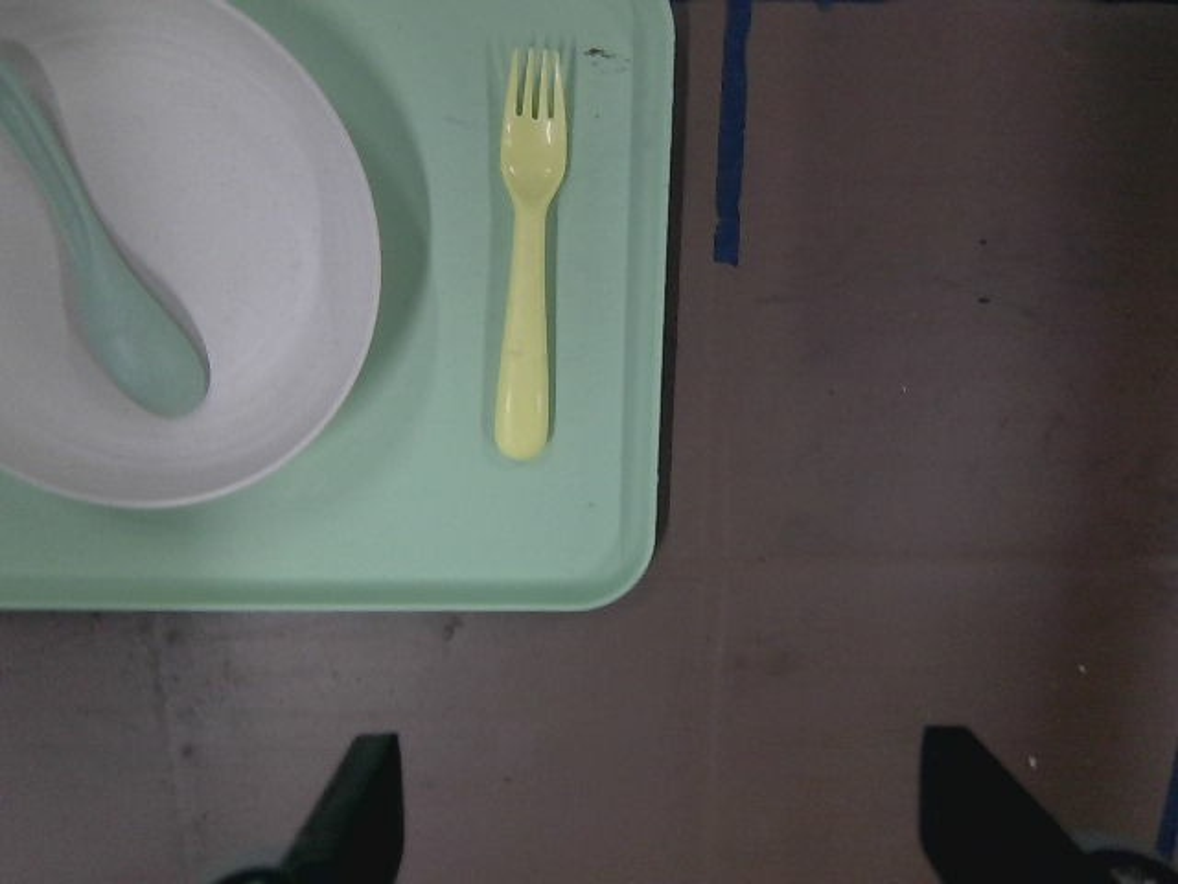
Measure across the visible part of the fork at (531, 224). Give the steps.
Actual size ≈ 15.9 cm
Opposite edges: (527, 459), (535, 51)
Size in the image = √((535 − 527)² + (459 − 51)²) = 408 px
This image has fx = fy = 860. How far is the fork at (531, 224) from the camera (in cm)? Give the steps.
Distance from the camera = focal length × actual size ÷ size in the image = 860 × 15.9 ÷ 408 = 33.5 cm
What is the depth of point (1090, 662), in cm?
39.4
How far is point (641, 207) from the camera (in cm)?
33.7
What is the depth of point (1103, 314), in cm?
35.3
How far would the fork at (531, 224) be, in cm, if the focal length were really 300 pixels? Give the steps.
Distance from the camera = focal length × actual size ÷ size in the image = 300 × 15.9 ÷ 408 = 11.7 cm
